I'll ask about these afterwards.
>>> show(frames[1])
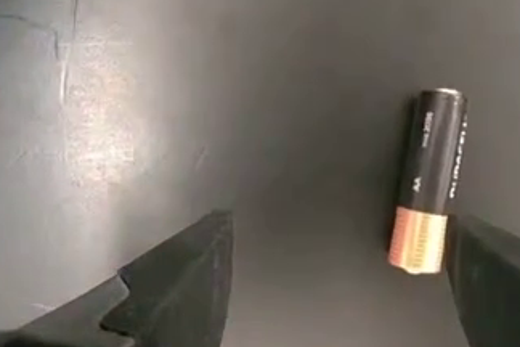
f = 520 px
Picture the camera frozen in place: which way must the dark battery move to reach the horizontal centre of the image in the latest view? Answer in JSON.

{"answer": "left"}

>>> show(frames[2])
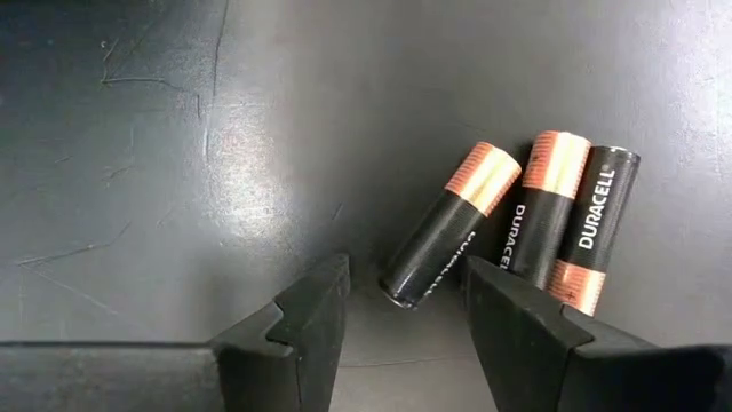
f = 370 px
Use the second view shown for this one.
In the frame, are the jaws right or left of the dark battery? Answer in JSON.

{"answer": "left"}

